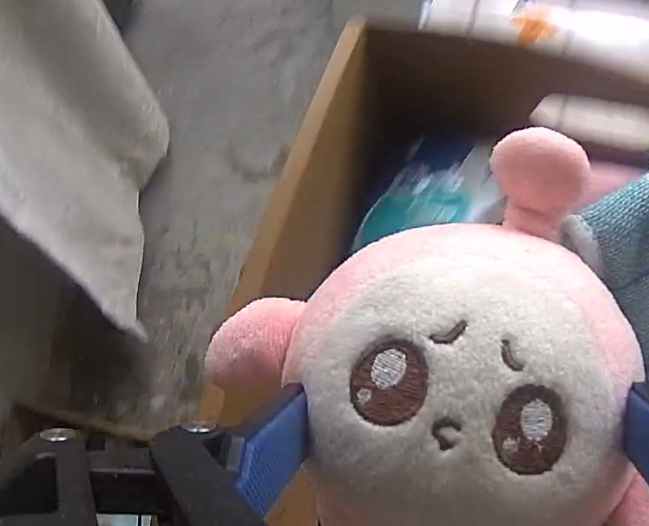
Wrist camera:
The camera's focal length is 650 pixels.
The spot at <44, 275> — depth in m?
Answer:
0.798 metres
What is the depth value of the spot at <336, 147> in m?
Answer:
0.326 metres
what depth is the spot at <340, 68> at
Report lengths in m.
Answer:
0.311 metres
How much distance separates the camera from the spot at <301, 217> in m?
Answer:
0.304 metres
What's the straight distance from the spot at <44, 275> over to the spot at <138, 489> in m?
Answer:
0.783 metres
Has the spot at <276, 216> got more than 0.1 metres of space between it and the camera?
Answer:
yes
